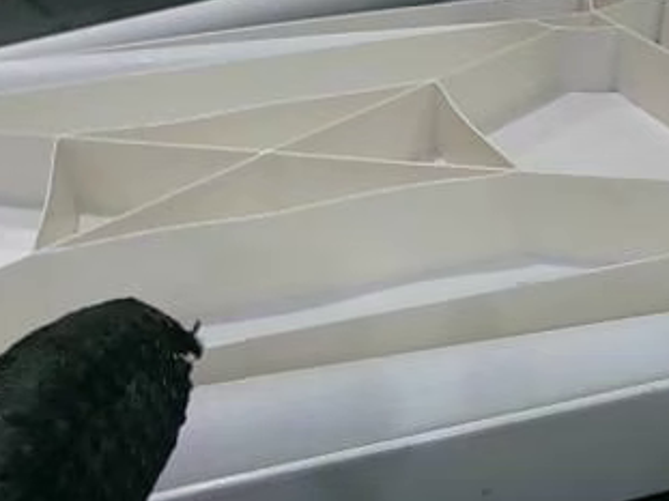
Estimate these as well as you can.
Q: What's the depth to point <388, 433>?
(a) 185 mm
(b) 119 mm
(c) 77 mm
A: (a)
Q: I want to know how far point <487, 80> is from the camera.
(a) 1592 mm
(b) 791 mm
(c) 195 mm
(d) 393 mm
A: (d)
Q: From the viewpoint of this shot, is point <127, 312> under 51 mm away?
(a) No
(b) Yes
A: (a)
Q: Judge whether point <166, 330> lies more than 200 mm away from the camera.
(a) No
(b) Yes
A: (a)
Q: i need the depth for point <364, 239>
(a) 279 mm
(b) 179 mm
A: (a)
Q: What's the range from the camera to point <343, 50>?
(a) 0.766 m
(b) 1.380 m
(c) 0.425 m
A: (c)
